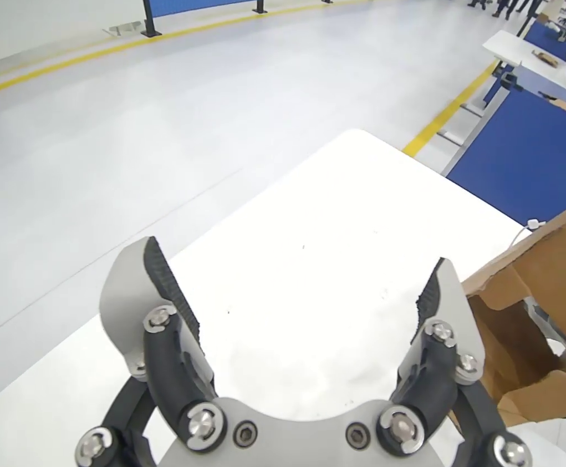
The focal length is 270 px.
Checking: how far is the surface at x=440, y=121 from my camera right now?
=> 223.7 cm
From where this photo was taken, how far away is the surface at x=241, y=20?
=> 295.0 cm
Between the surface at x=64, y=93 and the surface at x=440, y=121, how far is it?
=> 288.2 cm
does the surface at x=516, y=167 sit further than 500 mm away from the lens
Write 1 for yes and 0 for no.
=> 1
